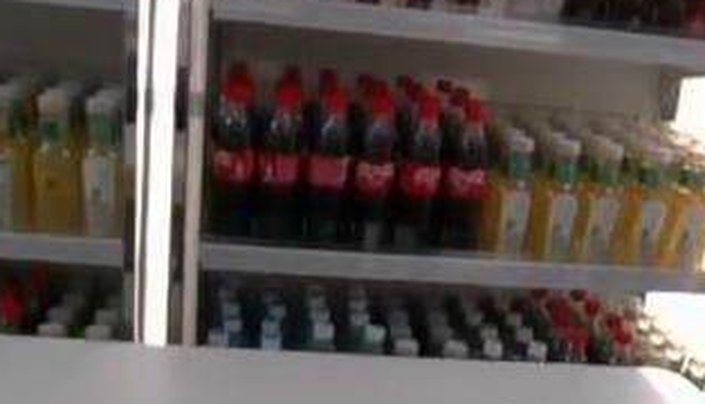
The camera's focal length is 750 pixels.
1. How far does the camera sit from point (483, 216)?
46.5 in from the camera.
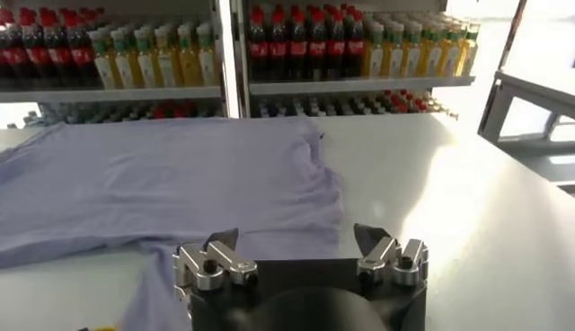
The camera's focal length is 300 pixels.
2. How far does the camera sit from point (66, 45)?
39.9 in from the camera.
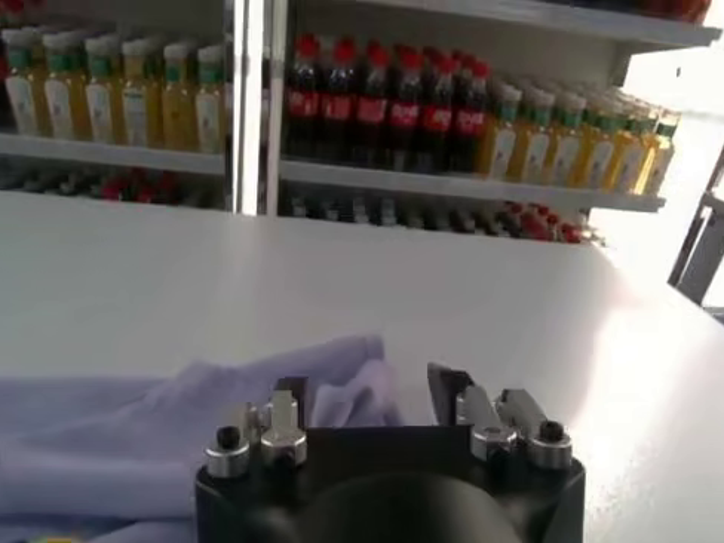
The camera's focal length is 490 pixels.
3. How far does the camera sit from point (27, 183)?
46.1 in from the camera.
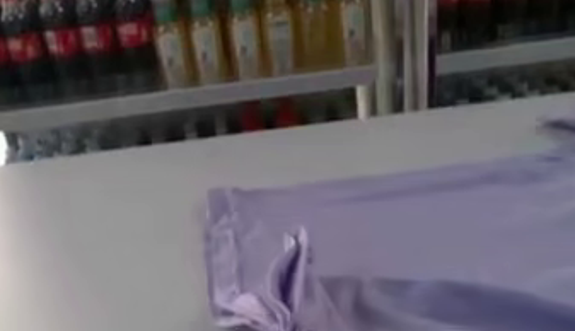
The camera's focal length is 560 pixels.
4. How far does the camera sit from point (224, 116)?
54.5 in from the camera.
